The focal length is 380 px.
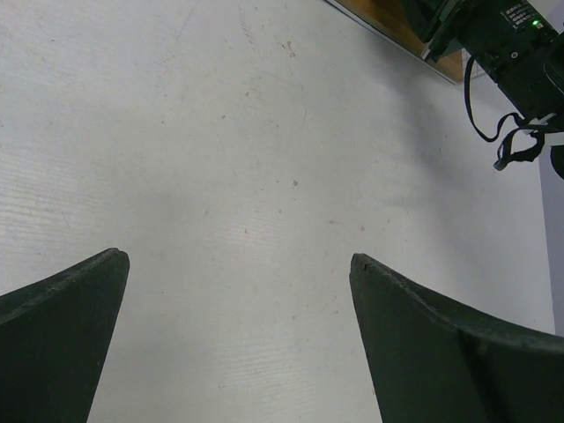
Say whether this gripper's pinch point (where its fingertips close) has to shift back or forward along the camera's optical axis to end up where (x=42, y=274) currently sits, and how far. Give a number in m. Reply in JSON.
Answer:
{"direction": "forward", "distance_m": 0.057}

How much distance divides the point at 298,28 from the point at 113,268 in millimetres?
315

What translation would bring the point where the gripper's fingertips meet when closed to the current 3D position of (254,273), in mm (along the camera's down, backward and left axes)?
(30, -150, 4)

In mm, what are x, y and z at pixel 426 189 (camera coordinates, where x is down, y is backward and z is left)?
(-27, -471, -172)

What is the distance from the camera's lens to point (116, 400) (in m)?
0.221

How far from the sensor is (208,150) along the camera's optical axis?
0.938 ft

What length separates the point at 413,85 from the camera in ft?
1.583

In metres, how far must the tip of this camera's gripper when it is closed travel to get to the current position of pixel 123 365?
0.136

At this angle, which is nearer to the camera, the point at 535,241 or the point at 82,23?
the point at 82,23

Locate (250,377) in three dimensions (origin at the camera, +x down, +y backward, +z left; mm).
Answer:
(125, -283, 24)

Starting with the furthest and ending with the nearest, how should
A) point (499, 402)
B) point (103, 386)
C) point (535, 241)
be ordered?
1. point (535, 241)
2. point (103, 386)
3. point (499, 402)

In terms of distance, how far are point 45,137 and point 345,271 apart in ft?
0.880

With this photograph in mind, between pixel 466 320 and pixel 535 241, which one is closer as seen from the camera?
pixel 466 320

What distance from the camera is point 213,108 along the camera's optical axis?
0.964 feet

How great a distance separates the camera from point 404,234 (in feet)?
1.411

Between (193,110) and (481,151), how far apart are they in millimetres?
461

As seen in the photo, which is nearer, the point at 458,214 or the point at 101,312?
the point at 101,312

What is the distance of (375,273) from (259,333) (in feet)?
0.633

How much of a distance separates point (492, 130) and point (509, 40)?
291 millimetres

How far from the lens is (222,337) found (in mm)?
272

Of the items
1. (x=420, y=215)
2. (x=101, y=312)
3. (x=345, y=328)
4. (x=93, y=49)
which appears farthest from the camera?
(x=420, y=215)

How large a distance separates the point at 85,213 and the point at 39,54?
0.101 meters

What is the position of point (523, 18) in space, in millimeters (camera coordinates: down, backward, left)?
(-164, -343, -205)

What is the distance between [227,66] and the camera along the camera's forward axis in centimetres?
30.7

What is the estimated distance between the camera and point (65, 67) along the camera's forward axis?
0.747ft

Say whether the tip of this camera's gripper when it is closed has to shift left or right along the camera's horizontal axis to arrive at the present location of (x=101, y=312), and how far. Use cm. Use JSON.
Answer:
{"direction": "left", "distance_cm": 4.1}

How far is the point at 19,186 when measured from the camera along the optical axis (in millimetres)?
204
